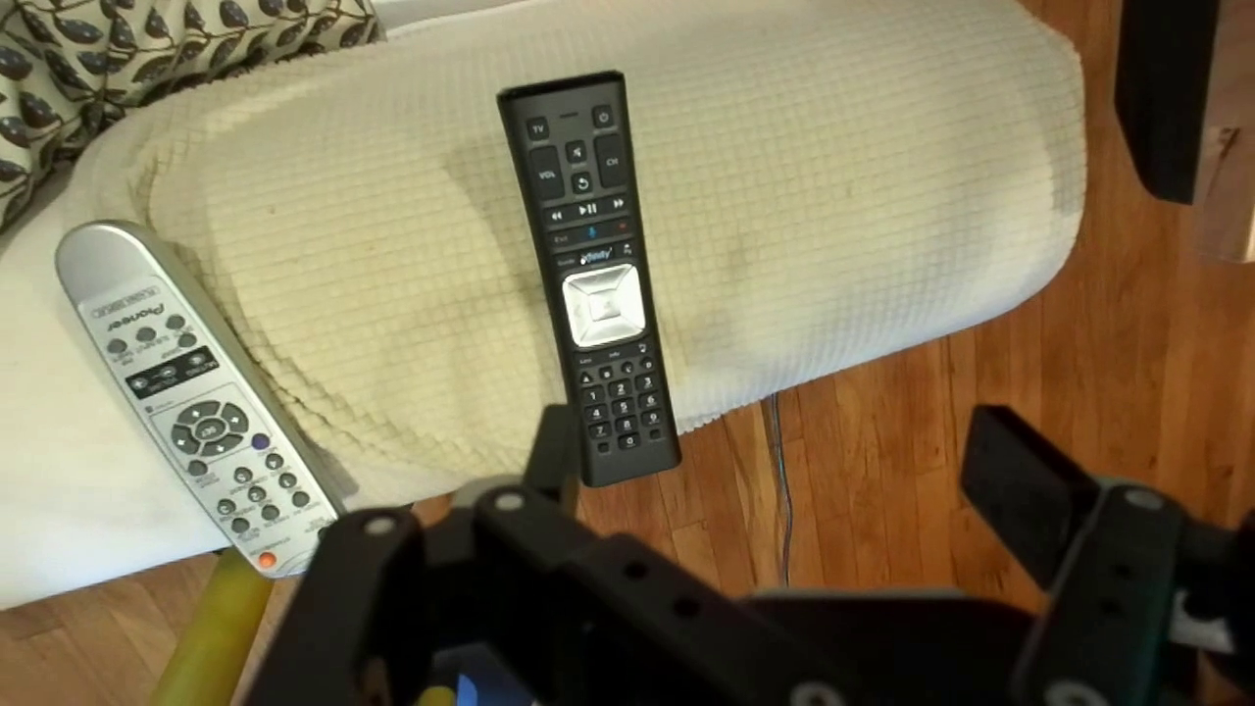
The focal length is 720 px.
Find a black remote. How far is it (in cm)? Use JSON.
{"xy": [564, 116], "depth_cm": 28.3}
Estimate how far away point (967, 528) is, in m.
1.346
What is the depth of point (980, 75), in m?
0.363
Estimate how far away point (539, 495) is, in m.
0.118
